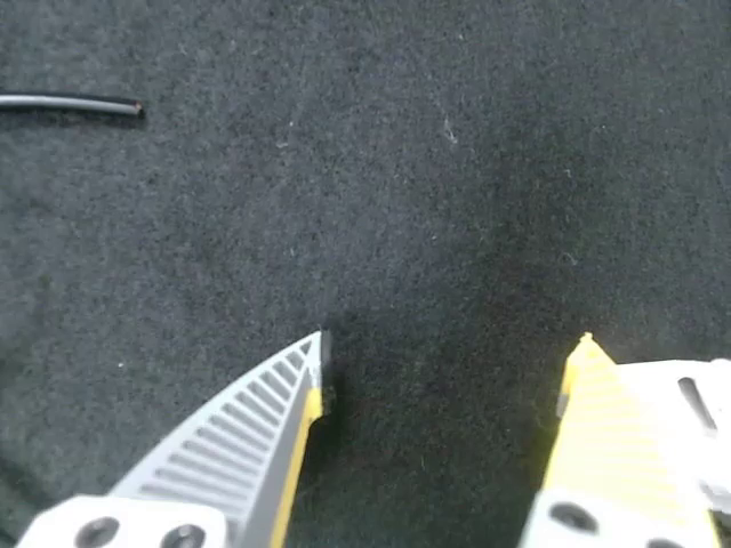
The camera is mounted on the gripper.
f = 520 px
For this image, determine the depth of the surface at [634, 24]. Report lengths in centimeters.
17.7 cm
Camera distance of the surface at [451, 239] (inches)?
6.1 in
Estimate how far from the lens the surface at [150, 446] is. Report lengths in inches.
5.1 in
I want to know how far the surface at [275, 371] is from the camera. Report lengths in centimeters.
11.1 cm
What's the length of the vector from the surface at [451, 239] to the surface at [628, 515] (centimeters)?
9.4 cm
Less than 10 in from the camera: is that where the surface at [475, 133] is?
yes
